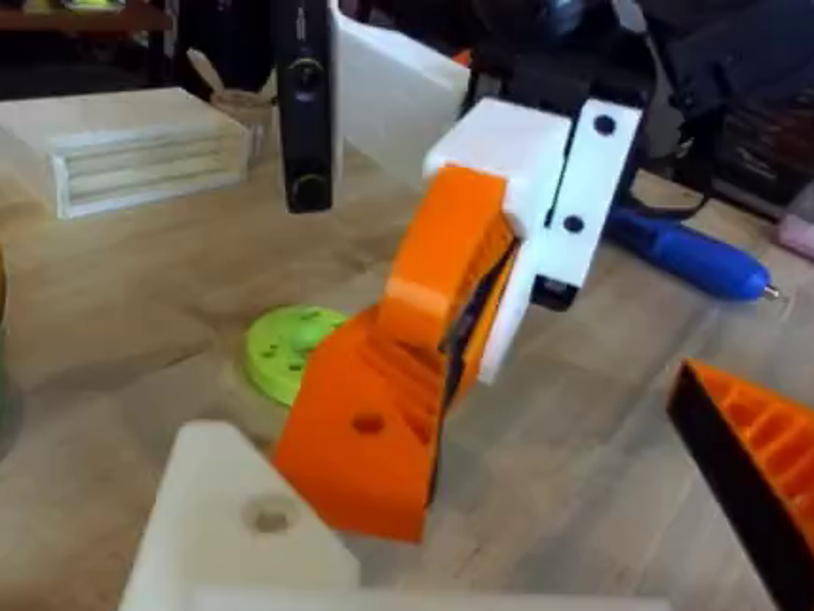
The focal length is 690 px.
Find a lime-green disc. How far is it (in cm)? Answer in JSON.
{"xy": [291, 330], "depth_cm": 46.2}
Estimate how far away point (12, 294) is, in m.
0.47
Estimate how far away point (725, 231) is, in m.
0.82
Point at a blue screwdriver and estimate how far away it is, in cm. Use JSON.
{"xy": [676, 248], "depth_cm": 67.7}
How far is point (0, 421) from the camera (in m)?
0.38
